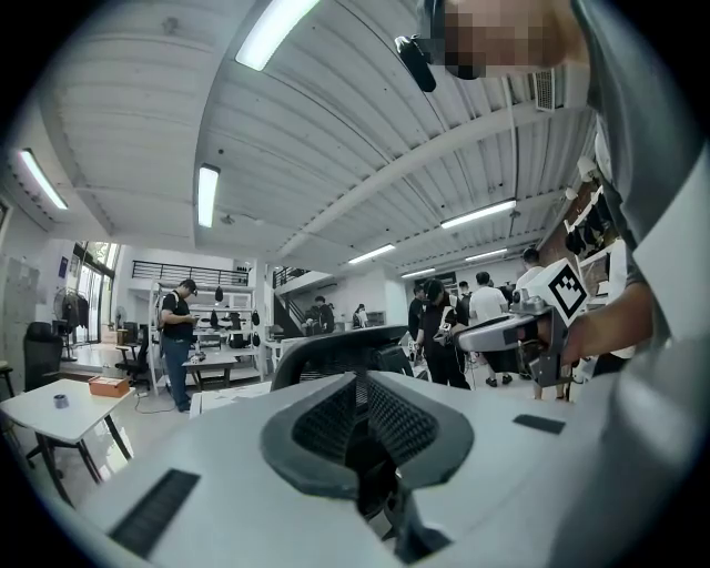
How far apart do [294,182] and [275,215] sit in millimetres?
849

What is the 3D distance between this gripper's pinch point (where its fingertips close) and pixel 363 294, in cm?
482.5

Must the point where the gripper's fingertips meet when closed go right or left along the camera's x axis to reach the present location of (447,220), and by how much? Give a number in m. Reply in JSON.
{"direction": "right", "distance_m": 1.411}

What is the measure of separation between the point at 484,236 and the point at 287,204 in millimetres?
4509

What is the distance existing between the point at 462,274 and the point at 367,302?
311.9 cm

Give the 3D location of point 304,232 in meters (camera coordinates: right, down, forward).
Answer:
(-0.959, -0.972, 2.901)

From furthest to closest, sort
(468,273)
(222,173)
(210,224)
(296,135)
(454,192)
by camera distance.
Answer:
(468,273) → (454,192) → (210,224) → (222,173) → (296,135)

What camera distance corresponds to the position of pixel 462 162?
1.597 m

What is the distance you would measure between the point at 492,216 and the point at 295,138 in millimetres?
3566

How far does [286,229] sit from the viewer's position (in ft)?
9.740

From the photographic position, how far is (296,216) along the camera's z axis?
2.631m

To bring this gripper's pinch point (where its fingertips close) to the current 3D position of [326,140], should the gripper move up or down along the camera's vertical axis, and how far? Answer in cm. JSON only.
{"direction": "up", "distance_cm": 151.9}

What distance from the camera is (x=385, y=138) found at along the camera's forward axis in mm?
1372

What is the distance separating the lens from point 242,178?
1.613m

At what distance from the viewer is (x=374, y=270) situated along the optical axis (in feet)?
15.828

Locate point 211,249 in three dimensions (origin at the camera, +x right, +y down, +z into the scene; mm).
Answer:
(-3118, -785, 2880)

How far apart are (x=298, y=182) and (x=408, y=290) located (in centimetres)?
436.6

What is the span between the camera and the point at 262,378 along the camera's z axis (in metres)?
2.790

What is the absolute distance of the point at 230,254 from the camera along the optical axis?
315.1 cm

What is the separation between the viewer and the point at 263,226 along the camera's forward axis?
2.769 metres

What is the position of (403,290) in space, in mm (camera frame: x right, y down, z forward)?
(1438, 140, 5126)

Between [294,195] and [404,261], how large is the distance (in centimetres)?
385.5

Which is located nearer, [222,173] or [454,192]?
[222,173]

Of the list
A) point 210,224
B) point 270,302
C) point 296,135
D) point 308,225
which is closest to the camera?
point 296,135

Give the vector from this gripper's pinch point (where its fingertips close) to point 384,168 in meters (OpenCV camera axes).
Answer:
(0.316, -1.457, 1.635)

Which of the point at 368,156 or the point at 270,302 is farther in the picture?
the point at 270,302

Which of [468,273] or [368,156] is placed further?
[468,273]
